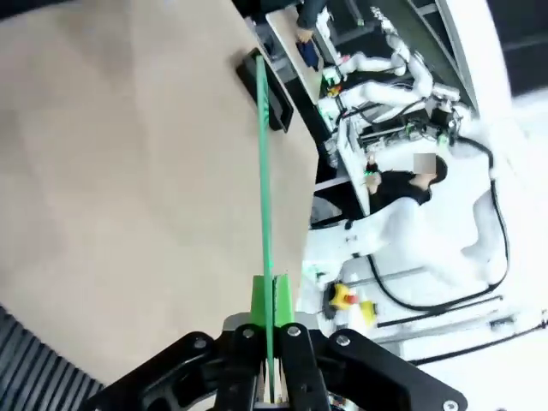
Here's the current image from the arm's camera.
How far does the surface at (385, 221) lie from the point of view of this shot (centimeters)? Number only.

87.3

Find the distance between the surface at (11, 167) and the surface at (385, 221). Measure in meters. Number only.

0.879

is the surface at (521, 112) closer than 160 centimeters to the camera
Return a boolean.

false

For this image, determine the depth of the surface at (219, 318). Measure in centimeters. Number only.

35.3

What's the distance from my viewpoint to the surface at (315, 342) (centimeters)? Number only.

10.3

